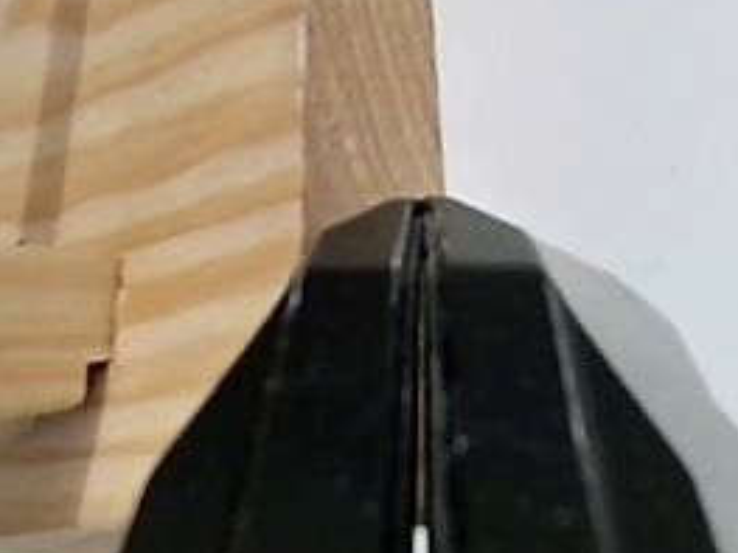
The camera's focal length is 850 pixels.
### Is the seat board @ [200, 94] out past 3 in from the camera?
Yes.

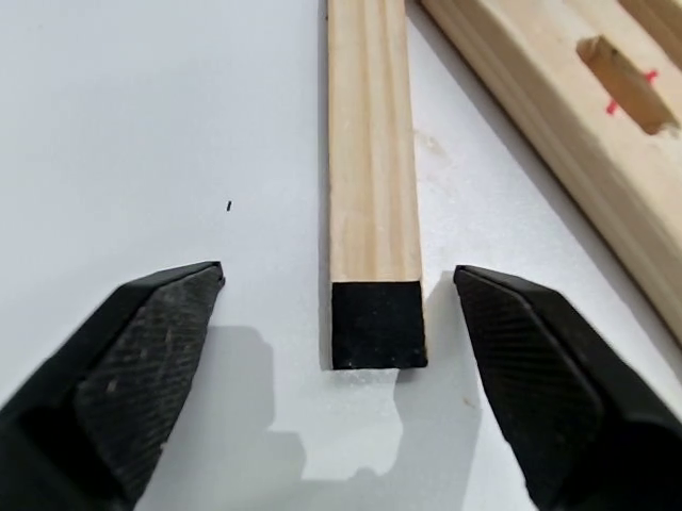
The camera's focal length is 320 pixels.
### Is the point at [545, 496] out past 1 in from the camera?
Yes.

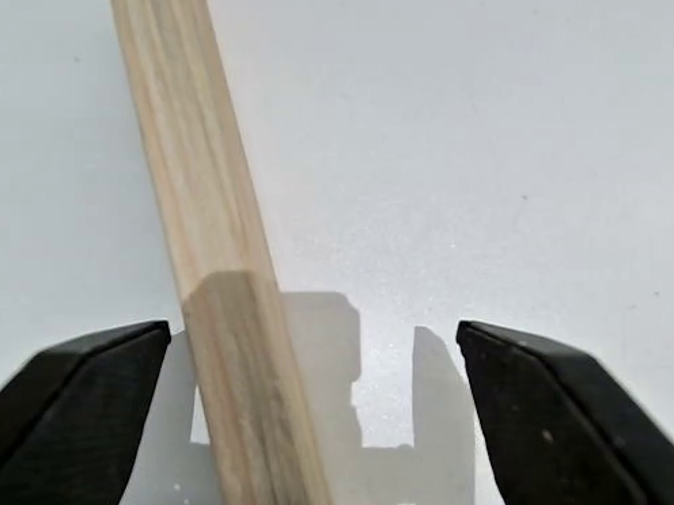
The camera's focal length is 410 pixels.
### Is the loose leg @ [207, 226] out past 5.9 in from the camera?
No.

